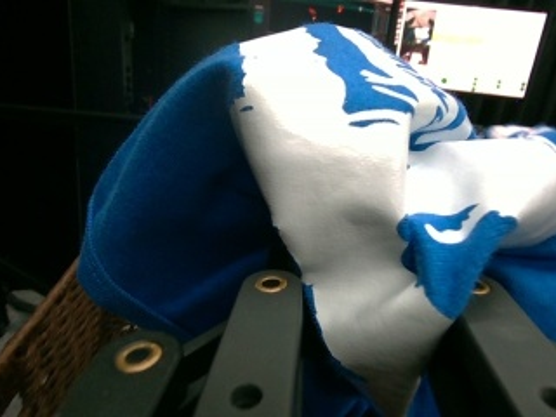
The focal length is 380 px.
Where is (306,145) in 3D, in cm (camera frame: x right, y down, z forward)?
(0.6, -1.2, 7.2)

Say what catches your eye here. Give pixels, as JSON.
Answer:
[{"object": "cloth", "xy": [353, 198]}]

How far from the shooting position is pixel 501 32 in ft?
4.812

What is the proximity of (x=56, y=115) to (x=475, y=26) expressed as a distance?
5.095ft

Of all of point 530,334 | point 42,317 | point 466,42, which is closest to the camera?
point 530,334

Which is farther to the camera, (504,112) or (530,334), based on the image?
(504,112)

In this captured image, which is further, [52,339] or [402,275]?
[52,339]

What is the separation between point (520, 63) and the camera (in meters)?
1.499

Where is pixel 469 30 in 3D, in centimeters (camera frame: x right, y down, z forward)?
(79.2, -73.6, 148.2)

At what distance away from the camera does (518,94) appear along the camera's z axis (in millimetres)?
1543

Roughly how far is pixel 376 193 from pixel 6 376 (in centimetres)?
25.8

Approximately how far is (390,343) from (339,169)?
0.110 feet

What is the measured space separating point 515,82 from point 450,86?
273 millimetres

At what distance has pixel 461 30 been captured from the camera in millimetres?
1489

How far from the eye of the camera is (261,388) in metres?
0.051

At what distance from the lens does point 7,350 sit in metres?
0.237

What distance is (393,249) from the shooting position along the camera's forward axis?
68 mm

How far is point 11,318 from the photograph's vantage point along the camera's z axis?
4.093 feet
